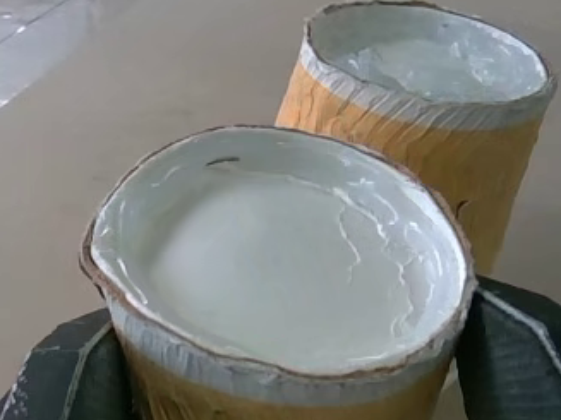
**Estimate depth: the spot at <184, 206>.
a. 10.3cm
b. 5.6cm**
a

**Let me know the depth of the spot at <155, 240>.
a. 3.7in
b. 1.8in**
a

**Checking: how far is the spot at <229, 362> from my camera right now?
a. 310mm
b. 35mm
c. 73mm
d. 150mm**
c

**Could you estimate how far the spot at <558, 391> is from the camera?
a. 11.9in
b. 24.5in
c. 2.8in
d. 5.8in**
c

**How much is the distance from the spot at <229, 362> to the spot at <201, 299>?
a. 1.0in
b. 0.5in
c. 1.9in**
b

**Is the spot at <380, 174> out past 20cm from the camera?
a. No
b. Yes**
a

